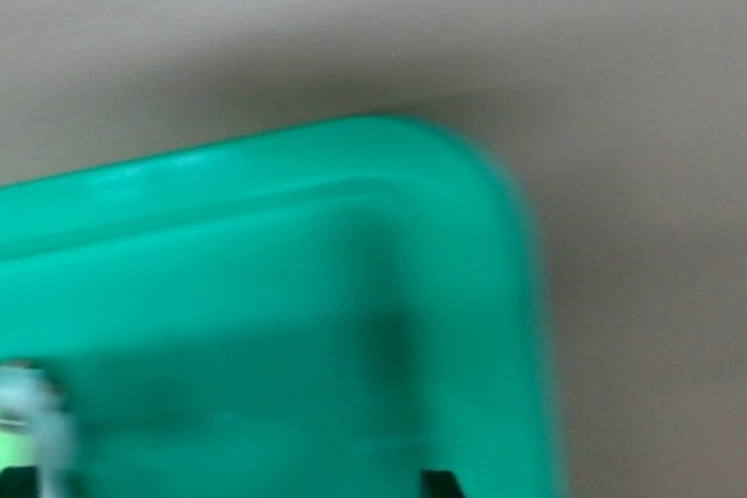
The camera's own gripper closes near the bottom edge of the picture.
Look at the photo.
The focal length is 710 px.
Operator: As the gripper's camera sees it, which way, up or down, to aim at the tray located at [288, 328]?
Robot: up
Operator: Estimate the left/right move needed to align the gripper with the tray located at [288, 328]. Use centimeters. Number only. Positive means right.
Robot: +1.4
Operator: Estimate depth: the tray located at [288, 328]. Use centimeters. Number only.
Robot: 20.4
